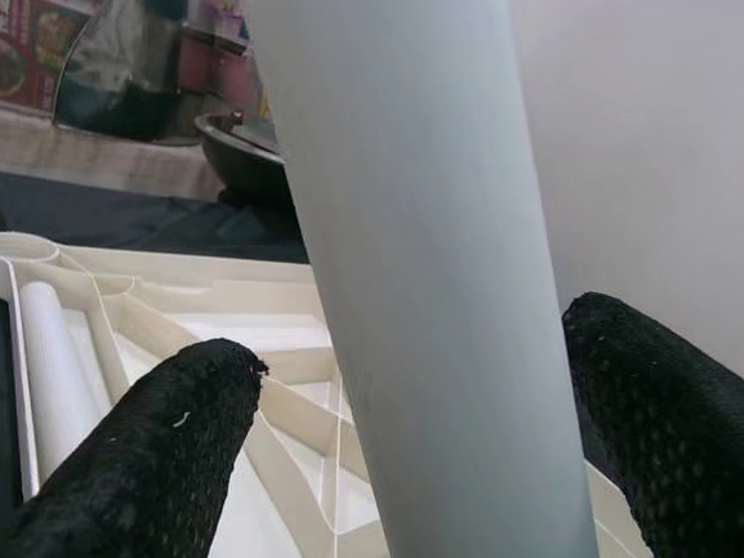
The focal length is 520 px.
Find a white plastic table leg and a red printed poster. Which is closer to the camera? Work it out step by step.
White plastic table leg: pixel (415, 297), depth: about 7.0 cm
Red printed poster: pixel (10, 52), depth: about 79.4 cm
Compare the depths: 7.0 < 79.4
Closer: white plastic table leg
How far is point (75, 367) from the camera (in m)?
0.307
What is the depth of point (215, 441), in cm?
8.2
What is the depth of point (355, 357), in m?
0.082
